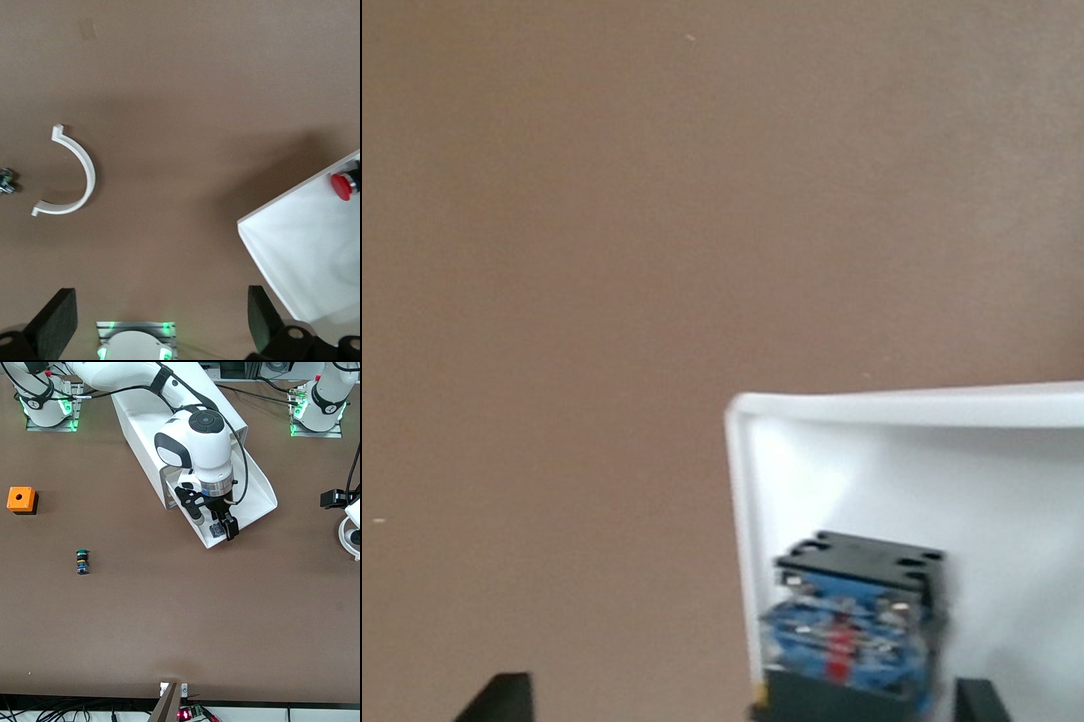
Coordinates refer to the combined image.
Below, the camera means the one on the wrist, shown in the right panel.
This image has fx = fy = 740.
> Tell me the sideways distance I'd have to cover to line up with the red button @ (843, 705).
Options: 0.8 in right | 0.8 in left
0.8 in right
